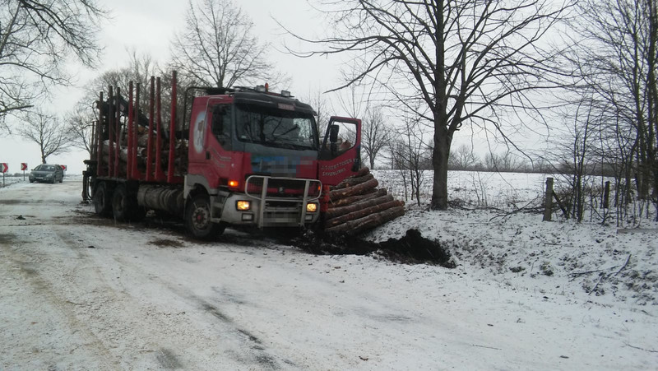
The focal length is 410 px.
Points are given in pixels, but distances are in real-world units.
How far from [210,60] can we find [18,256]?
21133 mm

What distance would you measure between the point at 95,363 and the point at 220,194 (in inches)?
209

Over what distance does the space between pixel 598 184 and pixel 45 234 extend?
42.2ft

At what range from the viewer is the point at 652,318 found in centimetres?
478

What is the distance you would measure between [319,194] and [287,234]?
1891mm

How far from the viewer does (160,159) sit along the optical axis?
33.4 feet

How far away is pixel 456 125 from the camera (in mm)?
10828

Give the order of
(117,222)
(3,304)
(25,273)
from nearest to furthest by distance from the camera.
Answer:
1. (3,304)
2. (25,273)
3. (117,222)

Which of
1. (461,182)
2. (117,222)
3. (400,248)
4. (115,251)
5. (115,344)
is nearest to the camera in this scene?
(115,344)

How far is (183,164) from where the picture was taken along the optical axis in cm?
959

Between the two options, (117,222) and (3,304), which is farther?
(117,222)

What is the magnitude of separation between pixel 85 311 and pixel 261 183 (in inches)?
167

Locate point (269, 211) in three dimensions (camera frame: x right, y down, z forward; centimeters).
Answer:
(-120, 53, 827)

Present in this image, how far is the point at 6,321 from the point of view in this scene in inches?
155

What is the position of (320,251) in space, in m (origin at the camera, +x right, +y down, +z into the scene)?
(-0.18, 1.40, 8.77)

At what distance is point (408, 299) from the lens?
17.8 feet

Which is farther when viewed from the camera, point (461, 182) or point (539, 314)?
point (461, 182)

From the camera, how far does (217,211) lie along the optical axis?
8.46 meters

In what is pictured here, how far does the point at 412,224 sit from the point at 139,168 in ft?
24.4

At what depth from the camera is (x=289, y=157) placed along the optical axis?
8.45 m

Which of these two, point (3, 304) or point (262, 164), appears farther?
point (262, 164)

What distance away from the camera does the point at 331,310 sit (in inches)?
188

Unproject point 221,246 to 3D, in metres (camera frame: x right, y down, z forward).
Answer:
(-2.24, 1.27, 8.63)
